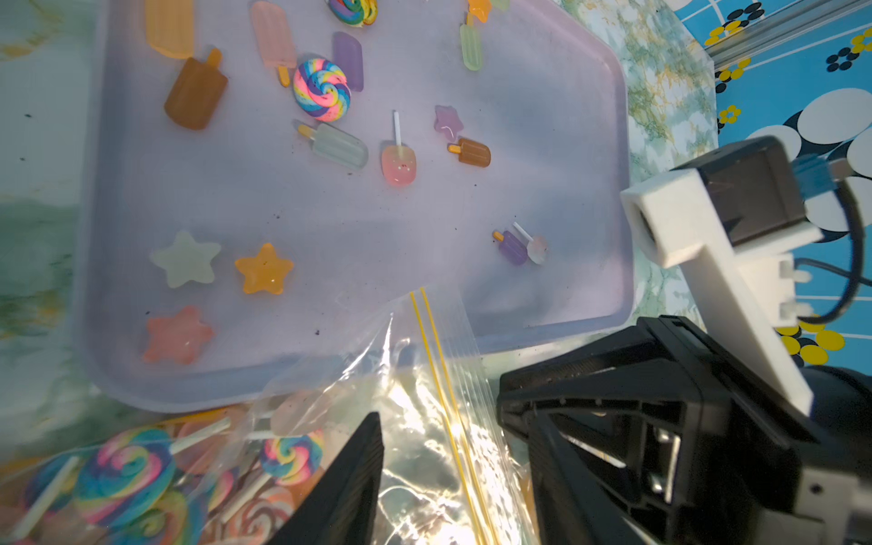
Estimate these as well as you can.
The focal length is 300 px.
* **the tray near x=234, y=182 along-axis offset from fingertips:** 0.08 m
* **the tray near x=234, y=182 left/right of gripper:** left
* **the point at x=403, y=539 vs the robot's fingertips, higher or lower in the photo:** lower
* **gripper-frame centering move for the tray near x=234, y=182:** left: 0.10 m, then up: 0.05 m
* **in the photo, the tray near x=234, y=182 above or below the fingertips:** above
